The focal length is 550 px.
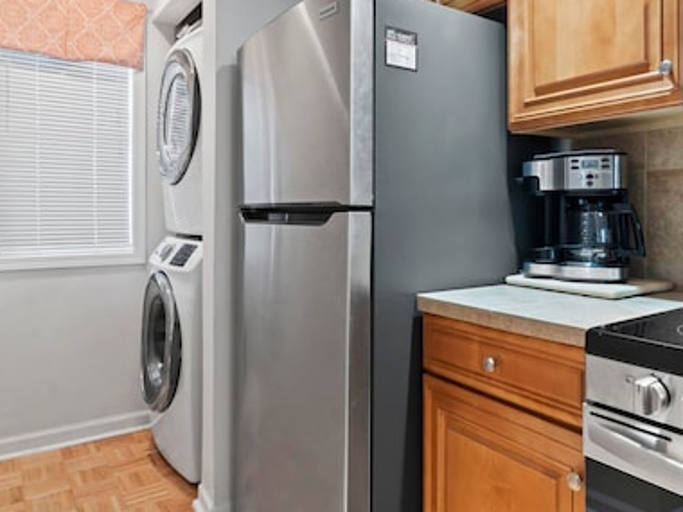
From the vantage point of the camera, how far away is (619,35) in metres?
1.26

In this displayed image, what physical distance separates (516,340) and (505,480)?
1.08ft

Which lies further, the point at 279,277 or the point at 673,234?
the point at 279,277

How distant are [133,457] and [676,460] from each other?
8.92 ft

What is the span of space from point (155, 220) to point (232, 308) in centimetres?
135

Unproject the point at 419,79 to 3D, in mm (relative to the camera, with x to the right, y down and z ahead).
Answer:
(220, -490, 1486)

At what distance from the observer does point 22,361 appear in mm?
3118

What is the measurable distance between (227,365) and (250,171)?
31.1 inches

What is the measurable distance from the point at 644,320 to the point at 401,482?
2.59 ft

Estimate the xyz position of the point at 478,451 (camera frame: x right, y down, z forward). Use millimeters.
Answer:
(338, 472, 1350)

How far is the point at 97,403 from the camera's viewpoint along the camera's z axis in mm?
3290

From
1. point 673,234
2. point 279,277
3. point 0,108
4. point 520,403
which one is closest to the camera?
point 520,403

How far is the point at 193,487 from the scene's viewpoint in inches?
103

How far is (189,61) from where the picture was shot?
2502 mm

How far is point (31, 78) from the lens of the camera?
305 cm

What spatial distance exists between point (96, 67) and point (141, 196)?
2.46ft

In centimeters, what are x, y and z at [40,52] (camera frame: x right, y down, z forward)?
(-154, -106, 298)

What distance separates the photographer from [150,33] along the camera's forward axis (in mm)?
3241

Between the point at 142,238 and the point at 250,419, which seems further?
the point at 142,238

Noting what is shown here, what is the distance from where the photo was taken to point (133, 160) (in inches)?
131

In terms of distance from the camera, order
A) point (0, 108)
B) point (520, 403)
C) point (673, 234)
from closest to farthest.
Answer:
point (520, 403), point (673, 234), point (0, 108)

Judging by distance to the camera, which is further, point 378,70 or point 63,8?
point 63,8

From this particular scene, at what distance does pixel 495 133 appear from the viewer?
1.65m
